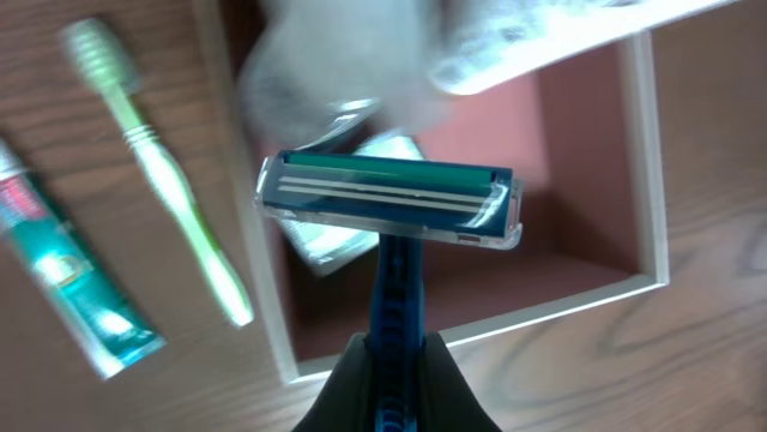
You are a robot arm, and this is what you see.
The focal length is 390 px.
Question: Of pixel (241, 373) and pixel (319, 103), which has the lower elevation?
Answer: Pixel (241, 373)

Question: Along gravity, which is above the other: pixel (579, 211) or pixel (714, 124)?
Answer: Pixel (579, 211)

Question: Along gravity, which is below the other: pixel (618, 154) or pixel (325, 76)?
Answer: Pixel (618, 154)

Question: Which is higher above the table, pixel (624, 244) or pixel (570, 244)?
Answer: Pixel (624, 244)

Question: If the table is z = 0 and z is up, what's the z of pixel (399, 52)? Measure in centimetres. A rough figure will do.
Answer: Roughly 11 cm

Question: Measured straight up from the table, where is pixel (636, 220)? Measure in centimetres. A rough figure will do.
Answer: Roughly 8 cm

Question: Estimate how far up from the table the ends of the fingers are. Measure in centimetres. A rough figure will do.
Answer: Roughly 17 cm

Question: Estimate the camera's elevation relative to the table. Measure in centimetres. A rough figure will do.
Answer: Roughly 26 cm

